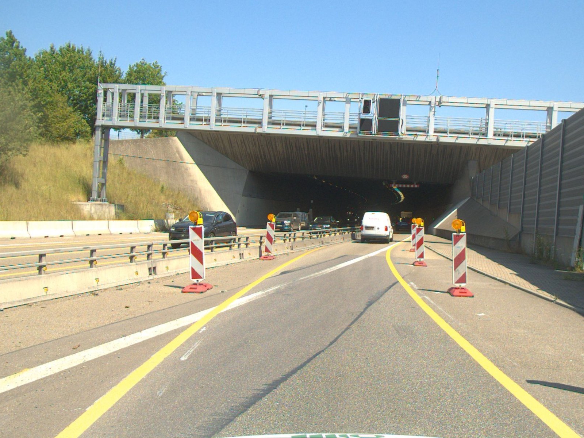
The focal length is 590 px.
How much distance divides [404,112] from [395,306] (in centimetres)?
2877

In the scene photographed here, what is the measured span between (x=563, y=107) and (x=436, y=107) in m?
8.02

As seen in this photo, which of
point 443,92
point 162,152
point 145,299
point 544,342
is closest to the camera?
point 544,342

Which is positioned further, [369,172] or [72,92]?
[369,172]

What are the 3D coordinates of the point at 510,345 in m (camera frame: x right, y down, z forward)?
(2.73, 1.50, 7.30)

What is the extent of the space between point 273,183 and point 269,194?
84.7 inches

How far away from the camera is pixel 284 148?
195 ft

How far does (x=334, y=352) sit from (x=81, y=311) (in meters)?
4.40

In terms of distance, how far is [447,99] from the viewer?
3688 centimetres

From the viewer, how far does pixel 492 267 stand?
719 inches

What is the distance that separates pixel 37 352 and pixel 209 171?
54014 mm

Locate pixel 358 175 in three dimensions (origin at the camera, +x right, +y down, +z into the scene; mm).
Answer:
(6964, -4301, 61180)

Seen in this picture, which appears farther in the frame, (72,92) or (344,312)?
(72,92)

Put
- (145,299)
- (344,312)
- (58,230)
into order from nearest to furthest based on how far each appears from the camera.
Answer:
(344,312) < (145,299) < (58,230)

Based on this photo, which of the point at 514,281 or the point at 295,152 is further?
the point at 295,152

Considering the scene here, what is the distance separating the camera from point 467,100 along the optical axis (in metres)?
36.6

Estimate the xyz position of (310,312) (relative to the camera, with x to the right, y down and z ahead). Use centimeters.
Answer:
(29, 142, 939)

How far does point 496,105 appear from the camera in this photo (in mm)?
37457

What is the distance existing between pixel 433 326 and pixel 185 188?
50.3 m

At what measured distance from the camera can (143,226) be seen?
134 feet

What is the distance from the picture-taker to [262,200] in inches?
2715

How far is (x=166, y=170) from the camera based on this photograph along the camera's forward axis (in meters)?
56.8

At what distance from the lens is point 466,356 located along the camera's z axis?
22.0 ft
